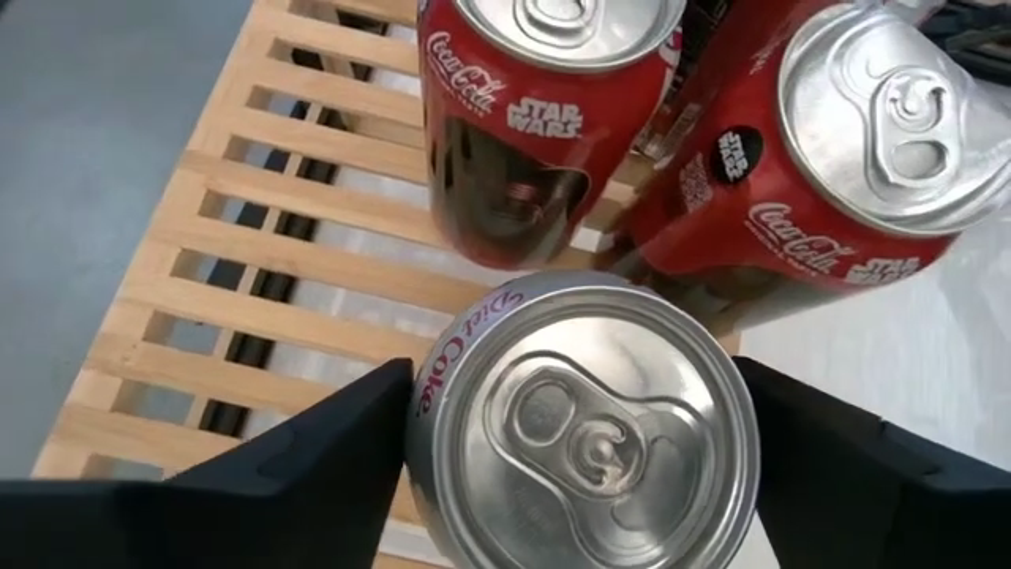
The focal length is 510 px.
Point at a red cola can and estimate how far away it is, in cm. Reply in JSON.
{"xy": [838, 166], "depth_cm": 10.2}
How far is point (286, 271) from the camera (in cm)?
20.4
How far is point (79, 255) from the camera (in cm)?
110.5
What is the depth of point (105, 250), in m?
1.115
